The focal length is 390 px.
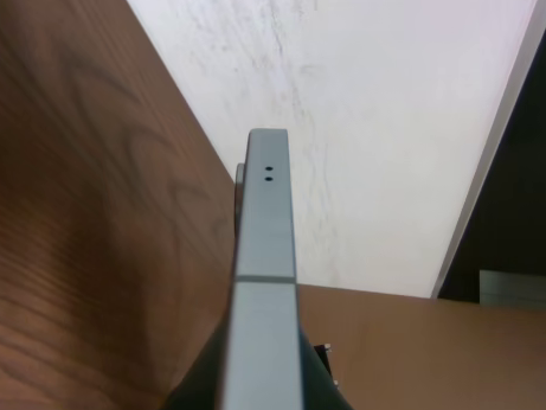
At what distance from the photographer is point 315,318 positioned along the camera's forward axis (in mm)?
1045

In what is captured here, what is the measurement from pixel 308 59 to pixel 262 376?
380 mm

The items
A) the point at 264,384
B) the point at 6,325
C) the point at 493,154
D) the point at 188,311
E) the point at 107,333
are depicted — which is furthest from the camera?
the point at 188,311

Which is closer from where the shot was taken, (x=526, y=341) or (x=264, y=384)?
(x=264, y=384)

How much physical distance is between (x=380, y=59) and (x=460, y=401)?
2.638 ft

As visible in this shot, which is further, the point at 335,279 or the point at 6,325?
the point at 335,279

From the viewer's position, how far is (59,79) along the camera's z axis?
0.296 metres

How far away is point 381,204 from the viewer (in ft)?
2.099

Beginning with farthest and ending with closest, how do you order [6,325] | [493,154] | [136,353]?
[493,154], [136,353], [6,325]

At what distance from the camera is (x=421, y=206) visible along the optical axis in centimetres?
62.4

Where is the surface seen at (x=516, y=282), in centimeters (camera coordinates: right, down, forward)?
(58.9, 18.8, 95.1)

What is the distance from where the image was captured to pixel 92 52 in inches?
12.85

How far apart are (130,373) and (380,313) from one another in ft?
2.419

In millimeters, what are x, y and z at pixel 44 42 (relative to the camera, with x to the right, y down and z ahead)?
(-172, -123, 280)

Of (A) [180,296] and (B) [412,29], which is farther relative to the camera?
(A) [180,296]

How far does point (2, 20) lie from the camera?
248 millimetres

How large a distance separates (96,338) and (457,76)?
435 millimetres

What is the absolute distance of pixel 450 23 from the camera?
1.104 feet

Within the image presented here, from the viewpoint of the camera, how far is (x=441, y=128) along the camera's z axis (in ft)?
1.505

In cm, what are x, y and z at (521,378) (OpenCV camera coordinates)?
(53.6, 37.4, 84.6)

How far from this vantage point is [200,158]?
531 millimetres

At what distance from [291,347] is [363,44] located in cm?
36.1

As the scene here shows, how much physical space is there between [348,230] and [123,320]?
0.466 m
